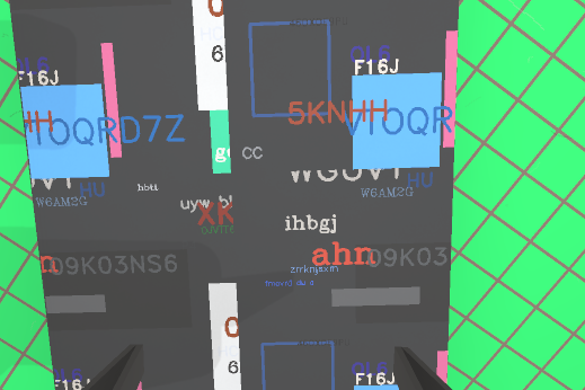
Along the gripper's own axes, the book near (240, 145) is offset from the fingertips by 10mm left, 45mm up and 59mm forward.
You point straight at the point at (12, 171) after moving 102mm left and 32mm up.
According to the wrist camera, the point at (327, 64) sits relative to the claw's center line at 73mm up.
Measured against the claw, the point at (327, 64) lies right.
